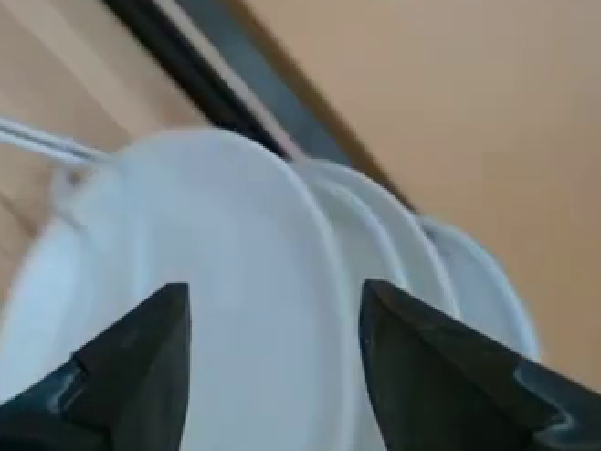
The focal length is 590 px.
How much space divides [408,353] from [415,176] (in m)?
0.51

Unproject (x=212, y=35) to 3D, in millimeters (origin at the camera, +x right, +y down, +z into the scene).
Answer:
(-71, -153, 470)

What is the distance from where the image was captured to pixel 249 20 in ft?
1.60

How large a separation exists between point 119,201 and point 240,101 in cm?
18.6

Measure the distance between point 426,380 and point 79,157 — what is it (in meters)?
0.34

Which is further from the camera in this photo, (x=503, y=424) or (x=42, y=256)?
(x=42, y=256)

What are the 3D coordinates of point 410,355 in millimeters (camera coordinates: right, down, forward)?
(15, 18, 87)

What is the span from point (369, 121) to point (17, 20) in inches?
12.37

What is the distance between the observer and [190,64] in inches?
17.24

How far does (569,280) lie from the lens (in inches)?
28.38

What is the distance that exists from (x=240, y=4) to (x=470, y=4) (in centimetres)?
31.0

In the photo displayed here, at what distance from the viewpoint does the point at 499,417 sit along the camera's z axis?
0.221 ft

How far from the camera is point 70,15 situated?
0.38m

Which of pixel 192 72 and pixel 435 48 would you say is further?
pixel 435 48

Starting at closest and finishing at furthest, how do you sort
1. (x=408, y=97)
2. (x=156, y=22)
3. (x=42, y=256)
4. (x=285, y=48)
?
(x=42, y=256) < (x=156, y=22) < (x=285, y=48) < (x=408, y=97)

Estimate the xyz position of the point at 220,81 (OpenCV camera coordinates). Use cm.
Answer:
(-6.3, -11.1, 45.2)

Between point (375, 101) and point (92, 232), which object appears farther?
point (375, 101)

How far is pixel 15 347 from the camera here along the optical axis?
0.983 ft

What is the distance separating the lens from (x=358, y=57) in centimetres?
55.6

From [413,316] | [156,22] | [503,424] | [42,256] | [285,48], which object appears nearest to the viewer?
[503,424]

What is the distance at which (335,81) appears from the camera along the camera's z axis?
0.53 metres

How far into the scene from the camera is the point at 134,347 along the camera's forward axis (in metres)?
0.08

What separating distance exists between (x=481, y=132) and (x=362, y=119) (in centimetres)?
17.2
